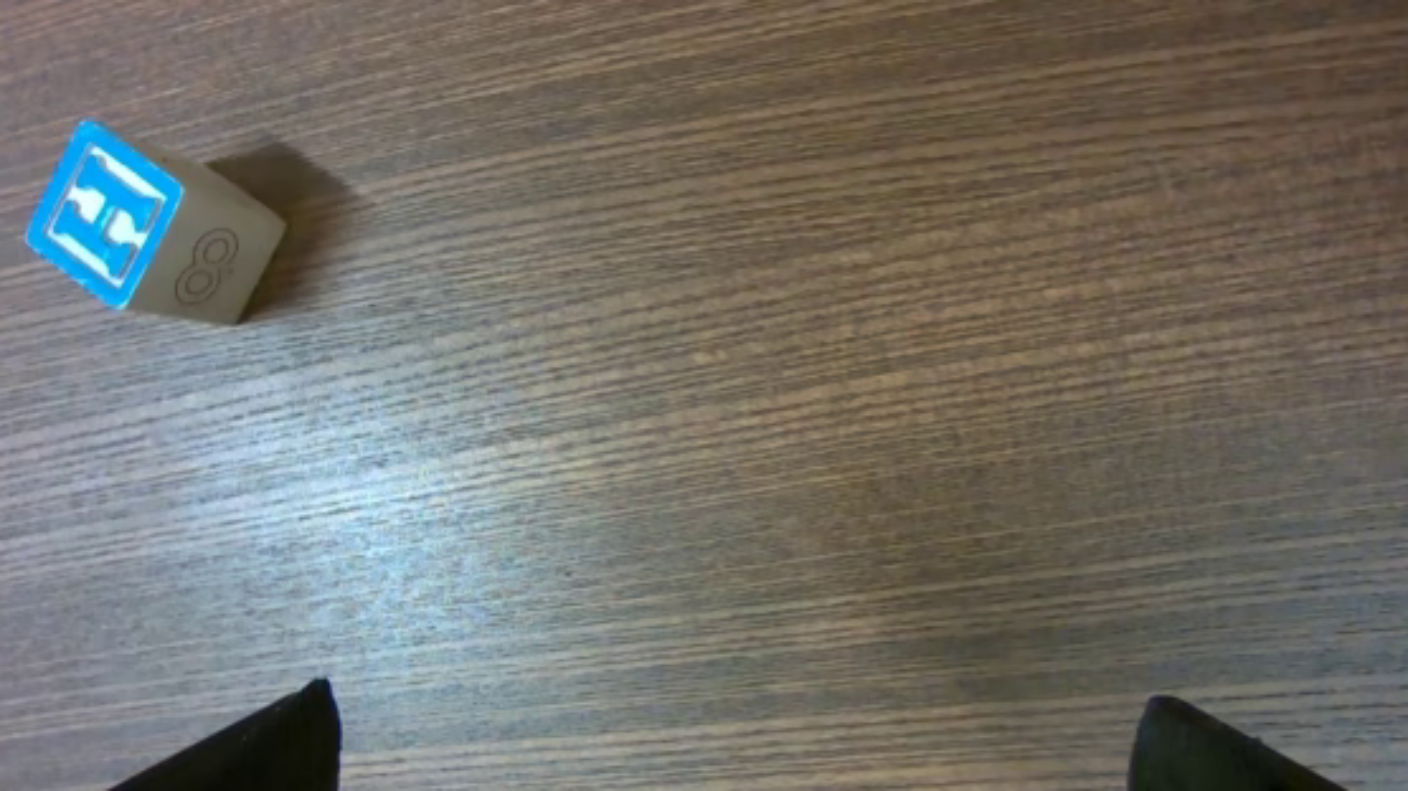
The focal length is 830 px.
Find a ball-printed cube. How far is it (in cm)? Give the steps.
Position in the image: (148, 224)
Edges: (118, 308), (187, 164)
Size in pixels = sqrt((187 - 118)**2 + (308 - 164)**2) = 160 px
Real size ~ 3.4 cm
Distance from the camera = focal length * real size / size in pixels = 830 * 3.4 / 160 = 17.6 cm
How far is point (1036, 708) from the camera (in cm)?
16.9
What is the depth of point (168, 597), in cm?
20.5
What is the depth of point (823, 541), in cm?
17.6
